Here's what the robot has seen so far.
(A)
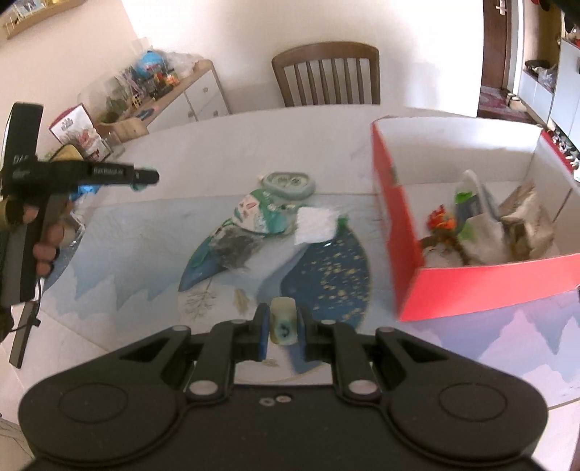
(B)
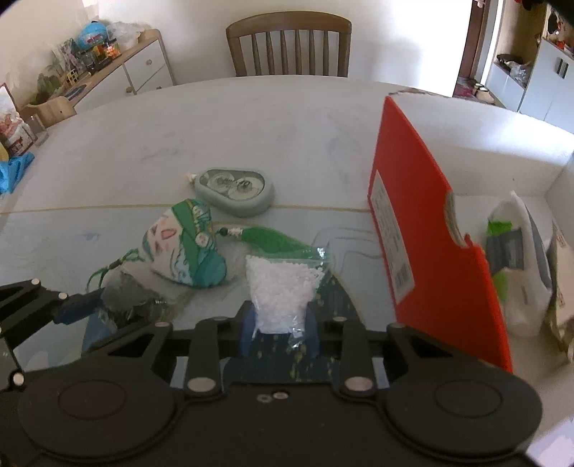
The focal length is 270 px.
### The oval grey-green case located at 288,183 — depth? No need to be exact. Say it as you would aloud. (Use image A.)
Forty centimetres

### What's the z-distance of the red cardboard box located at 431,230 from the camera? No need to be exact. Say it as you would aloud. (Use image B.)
Twelve centimetres

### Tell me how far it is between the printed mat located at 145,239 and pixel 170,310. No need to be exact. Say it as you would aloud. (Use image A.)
Sixteen centimetres

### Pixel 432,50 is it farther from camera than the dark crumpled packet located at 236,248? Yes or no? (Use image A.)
Yes

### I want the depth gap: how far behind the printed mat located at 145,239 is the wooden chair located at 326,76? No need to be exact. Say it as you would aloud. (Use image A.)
Fifty-eight centimetres

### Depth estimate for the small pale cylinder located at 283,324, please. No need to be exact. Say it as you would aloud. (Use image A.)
Thirteen centimetres

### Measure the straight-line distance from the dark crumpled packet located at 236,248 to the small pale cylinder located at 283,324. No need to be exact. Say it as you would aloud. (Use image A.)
Twenty-one centimetres

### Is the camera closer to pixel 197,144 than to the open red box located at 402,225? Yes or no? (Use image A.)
No

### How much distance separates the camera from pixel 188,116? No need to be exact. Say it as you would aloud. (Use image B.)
Thirty-five centimetres

